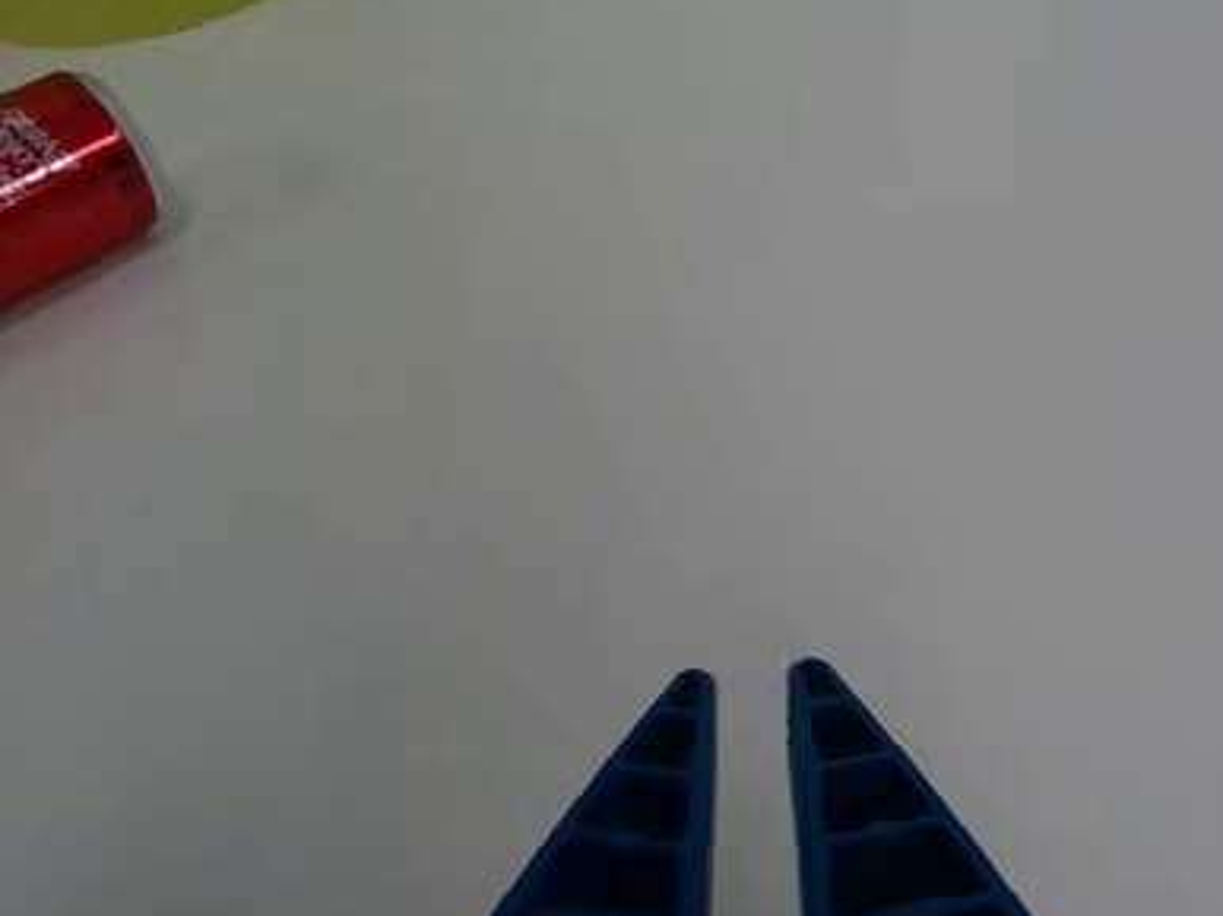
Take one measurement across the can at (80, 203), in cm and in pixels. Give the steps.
Real span: about 5.7 cm
Endpoints: (80, 77), (80, 274)
Span in the image = 274 - 77 = 197 px
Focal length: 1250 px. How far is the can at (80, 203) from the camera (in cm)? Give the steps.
Distance from the camera = focal length * real span / span in the image = 1250 * 5.7 / 197 = 36.2 cm
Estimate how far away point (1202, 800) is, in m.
0.218
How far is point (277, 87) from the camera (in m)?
0.459
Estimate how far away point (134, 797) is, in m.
0.235
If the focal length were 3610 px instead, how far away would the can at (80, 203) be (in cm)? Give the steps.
Distance from the camera = focal length * real span / span in the image = 3610 * 5.7 / 197 = 104.5 cm
